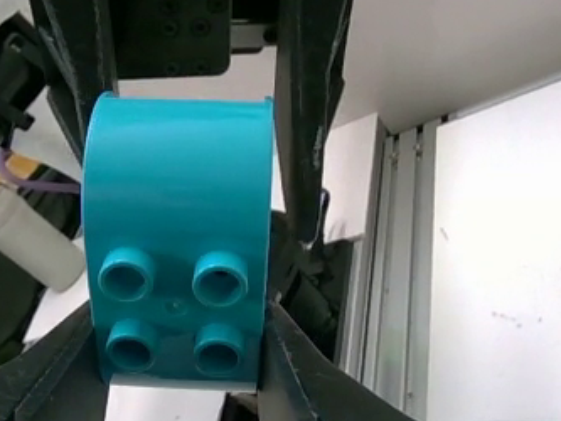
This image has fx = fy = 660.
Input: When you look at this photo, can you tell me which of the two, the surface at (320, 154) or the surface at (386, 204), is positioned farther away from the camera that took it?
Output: surface at (386, 204)
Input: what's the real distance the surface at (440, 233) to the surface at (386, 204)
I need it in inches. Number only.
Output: 3.7
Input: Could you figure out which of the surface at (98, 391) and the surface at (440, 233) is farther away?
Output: surface at (440, 233)
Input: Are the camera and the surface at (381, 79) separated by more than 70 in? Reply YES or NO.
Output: NO.
